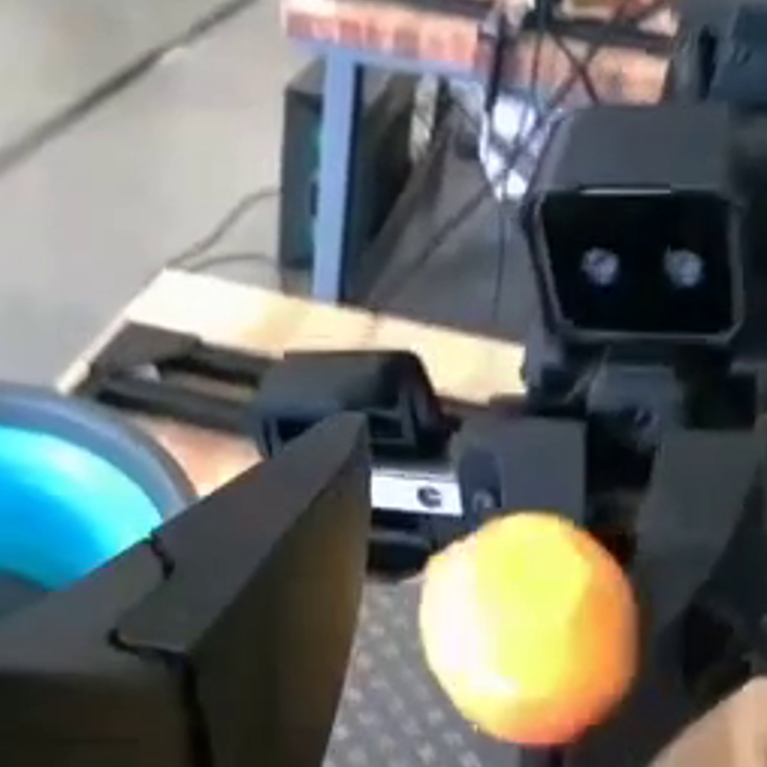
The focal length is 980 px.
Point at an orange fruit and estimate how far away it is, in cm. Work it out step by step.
Location: (526, 608)
Endpoints: (473, 535), (593, 724)
Span in pixels = √((593 - 473)² + (724 - 535)²) = 224 px
Physical span ≈ 3.2 cm
Distance = focal length · physical span / span in pixels = 980 · 3.2 / 224 = 14.0 cm
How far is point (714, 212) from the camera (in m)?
0.200
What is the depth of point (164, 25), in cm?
393.8
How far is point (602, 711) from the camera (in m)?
0.142
